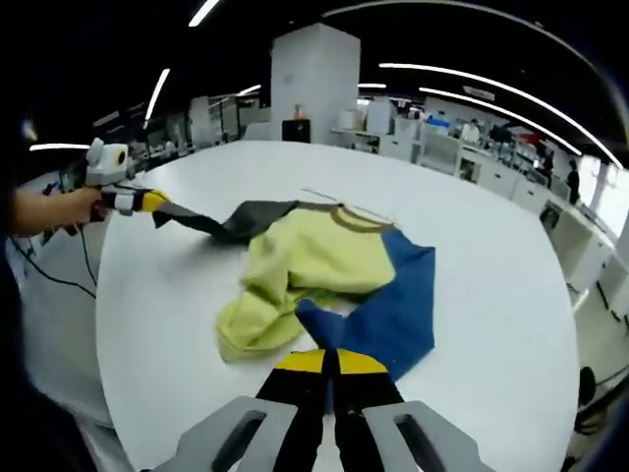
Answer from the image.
Q1. I'd like to know the distance between the spot at (169, 324) and the blue sleeve seen at (388, 310).
A1. 27.6 cm

Q2. What depth would a depth sensor at the camera report for the grey sleeve seen at (237, 221)?
A2. 36.9 cm

Q3. From the camera's point of view, which is nearer: the blue sleeve seen at (388, 310) or the spot at (326, 214)?
A3. the blue sleeve seen at (388, 310)

Q4. When you look at this picture and think about how far things are from the camera, which would you say is nearer, the spot at (296, 108) or the spot at (169, 324)?
A4. the spot at (169, 324)

Q5. Pick the nearer of the spot at (229, 303) and the spot at (375, 116).
A5. the spot at (229, 303)

Q6. i need the depth for the spot at (174, 399)
A6. 13.1 cm

